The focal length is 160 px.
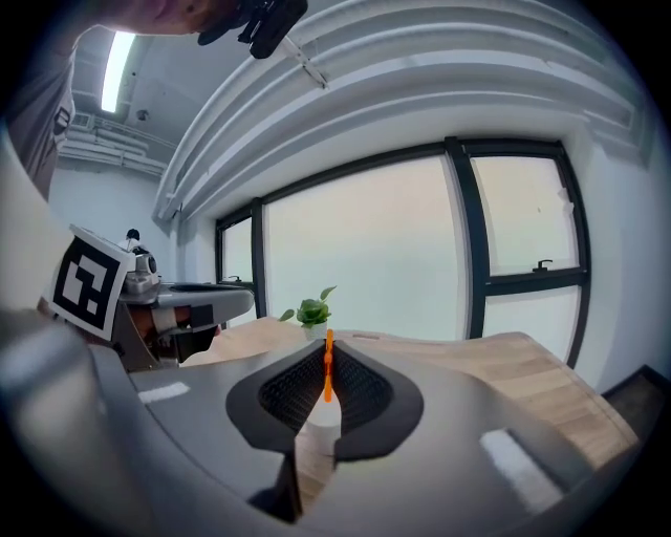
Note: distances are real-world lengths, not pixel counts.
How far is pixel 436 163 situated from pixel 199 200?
2.472m

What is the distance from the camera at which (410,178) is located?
0.854 metres

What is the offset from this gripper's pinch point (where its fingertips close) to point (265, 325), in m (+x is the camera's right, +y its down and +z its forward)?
(-0.370, 0.269, 0.685)

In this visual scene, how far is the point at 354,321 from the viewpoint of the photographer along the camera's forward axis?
105.0 cm

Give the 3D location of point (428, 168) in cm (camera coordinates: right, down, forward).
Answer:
(56.8, -60.0, 80.0)

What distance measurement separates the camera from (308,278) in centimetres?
121.7

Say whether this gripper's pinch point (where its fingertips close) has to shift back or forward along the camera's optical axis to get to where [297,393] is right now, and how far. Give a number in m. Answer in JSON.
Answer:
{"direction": "back", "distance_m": 0.034}

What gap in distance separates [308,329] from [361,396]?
559 millimetres

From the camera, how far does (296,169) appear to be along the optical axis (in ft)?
3.343

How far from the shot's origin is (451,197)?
2.464 ft

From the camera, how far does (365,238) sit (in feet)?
3.282

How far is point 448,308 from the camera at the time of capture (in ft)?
2.565

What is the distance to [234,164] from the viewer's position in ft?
3.645

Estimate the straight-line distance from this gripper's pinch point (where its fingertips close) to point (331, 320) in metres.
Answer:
1.083

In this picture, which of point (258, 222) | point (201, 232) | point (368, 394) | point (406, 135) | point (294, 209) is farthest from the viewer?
point (201, 232)

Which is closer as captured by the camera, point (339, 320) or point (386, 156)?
point (386, 156)

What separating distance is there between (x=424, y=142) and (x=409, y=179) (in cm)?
25.8

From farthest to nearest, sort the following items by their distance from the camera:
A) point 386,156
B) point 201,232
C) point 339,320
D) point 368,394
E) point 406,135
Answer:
point 201,232
point 339,320
point 386,156
point 406,135
point 368,394

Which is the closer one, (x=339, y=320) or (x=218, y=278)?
(x=339, y=320)

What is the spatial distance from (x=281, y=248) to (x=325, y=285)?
0.543 metres

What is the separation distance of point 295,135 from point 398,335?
1473mm

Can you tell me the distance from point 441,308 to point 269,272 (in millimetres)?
1389

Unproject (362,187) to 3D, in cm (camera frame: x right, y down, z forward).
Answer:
(18.1, -53.4, 99.9)

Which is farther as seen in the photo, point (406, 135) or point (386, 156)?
point (386, 156)

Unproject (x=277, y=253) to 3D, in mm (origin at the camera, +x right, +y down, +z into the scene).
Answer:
(-521, -117, 1375)

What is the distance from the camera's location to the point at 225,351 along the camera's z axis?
512mm

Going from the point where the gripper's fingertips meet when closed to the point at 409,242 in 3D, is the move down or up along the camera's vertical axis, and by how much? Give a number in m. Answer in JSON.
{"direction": "up", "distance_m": 0.191}
